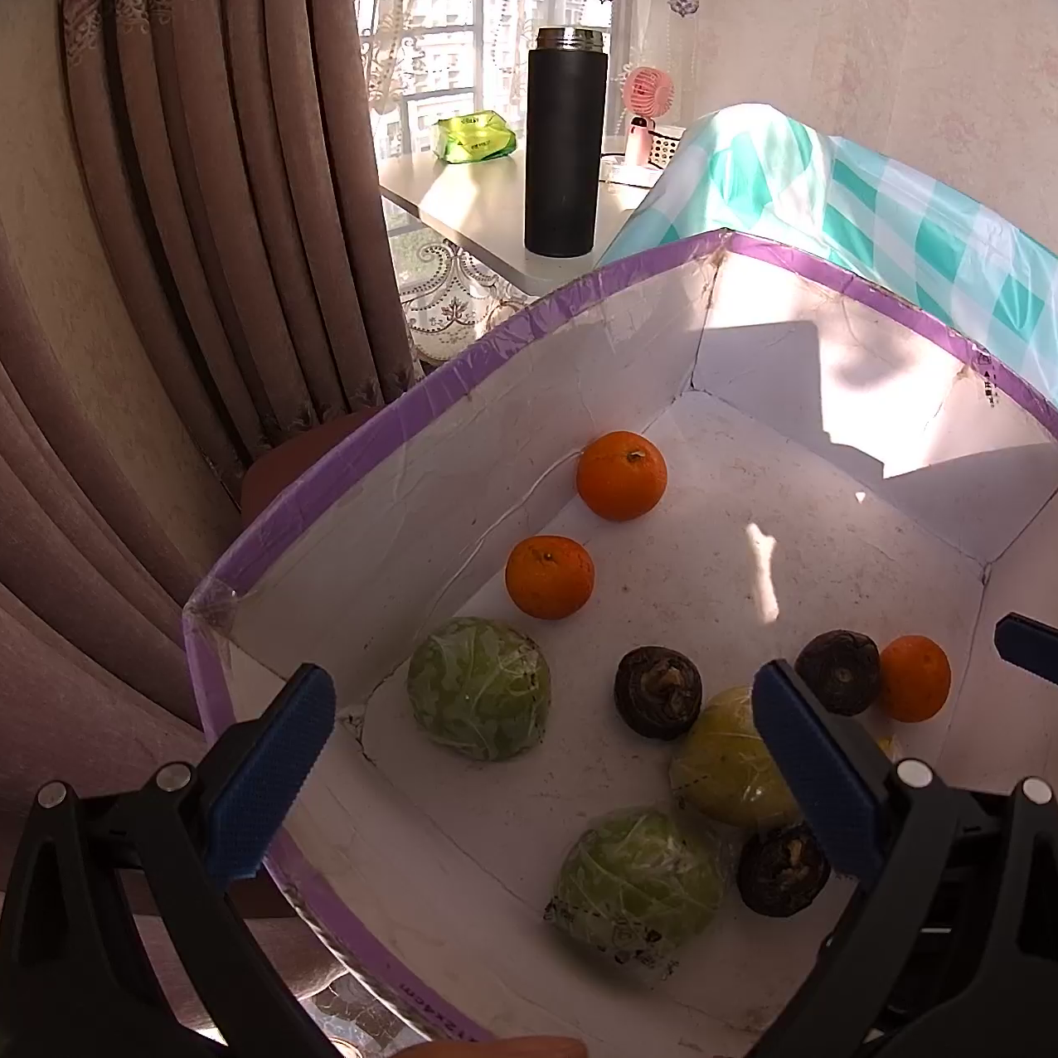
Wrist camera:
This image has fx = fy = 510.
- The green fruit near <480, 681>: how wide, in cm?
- 5.5 cm.
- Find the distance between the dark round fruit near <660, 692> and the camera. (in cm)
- 18.7 cm.
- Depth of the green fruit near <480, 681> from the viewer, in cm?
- 18.0 cm.
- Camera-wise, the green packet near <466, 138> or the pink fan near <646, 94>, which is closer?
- The pink fan.
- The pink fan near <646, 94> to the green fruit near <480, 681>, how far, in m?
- 0.812 m.
